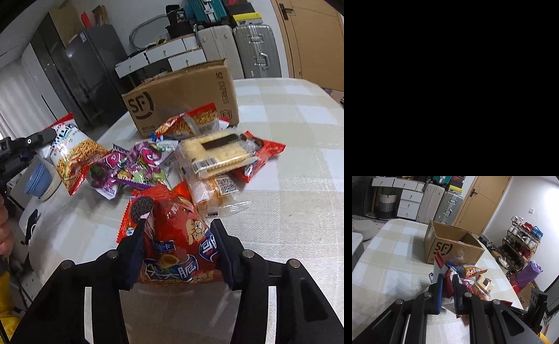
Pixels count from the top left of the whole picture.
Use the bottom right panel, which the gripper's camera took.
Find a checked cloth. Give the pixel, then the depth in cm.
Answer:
(391, 256), 25.1 cm

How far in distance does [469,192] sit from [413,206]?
1.328 metres

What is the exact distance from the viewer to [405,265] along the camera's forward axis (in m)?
0.256

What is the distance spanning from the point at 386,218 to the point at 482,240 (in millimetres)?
2076

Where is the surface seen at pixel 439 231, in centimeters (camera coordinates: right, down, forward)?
(-7.1, -13.0, 40.2)

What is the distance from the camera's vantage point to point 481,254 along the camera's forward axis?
356 millimetres

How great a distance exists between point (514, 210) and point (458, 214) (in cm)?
145.9

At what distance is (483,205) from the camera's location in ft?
6.625

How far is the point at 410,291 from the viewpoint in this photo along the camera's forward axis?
20.7 cm

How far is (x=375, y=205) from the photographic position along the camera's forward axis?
982mm

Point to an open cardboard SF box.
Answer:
(453,247)

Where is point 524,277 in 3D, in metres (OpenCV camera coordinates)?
(1.247, 0.334, 1.304)

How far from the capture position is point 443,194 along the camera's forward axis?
1.203 m

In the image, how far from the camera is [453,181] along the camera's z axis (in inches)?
45.74

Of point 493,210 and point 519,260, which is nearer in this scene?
point 519,260

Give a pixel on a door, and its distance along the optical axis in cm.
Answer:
(483, 196), 183.8 cm

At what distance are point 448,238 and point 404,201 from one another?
1.282m

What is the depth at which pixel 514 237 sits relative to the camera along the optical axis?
5.238ft

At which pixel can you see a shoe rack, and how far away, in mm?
[523,244], 1370 mm

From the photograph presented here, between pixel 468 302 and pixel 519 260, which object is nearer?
pixel 468 302

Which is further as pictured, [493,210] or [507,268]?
[493,210]
